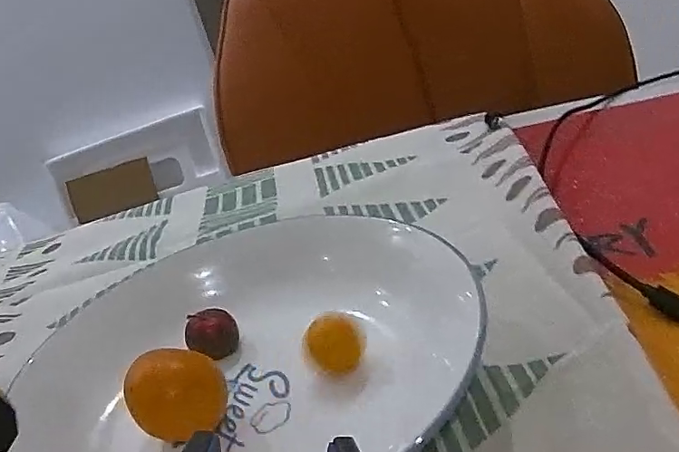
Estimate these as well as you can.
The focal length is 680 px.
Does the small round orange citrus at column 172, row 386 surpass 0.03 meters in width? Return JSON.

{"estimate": true}

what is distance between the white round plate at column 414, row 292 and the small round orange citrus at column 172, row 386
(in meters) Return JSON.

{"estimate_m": 0.108}

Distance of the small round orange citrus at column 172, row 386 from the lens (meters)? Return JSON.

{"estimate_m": 0.264}

